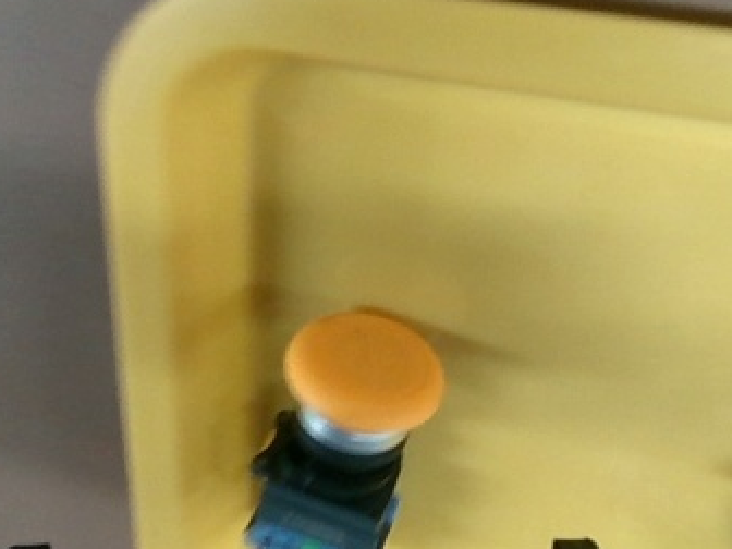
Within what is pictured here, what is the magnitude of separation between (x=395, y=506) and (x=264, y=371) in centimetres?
5.3

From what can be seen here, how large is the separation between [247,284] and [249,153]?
3.8 cm

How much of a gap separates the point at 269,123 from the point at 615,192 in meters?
0.084

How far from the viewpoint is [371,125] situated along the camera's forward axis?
20.0 centimetres

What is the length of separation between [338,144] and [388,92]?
0.73 inches

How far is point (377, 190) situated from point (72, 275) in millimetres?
98

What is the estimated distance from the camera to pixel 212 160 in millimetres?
206

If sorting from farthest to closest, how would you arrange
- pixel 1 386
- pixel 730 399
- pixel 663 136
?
pixel 1 386 > pixel 730 399 > pixel 663 136

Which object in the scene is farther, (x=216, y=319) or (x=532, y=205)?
(x=216, y=319)

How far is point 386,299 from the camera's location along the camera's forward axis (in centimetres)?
22.3

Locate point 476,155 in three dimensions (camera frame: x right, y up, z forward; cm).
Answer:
(2.6, 2.8, 19.7)

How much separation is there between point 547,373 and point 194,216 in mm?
99

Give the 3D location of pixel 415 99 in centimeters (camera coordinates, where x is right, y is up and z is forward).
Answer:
(1.1, 4.1, 19.5)

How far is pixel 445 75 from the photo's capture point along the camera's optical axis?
0.571 ft

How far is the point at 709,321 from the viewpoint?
7.92 inches

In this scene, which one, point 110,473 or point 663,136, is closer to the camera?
point 663,136

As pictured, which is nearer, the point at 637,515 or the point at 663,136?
the point at 663,136

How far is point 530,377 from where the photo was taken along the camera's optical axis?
22.2cm

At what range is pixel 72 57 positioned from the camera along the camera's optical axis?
211 millimetres

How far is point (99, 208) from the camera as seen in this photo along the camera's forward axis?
0.758 ft

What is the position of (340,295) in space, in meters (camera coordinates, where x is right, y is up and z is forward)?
(-0.007, -0.005, 0.225)

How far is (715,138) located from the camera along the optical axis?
0.181m

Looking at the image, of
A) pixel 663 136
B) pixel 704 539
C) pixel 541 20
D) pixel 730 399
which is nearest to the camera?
pixel 541 20
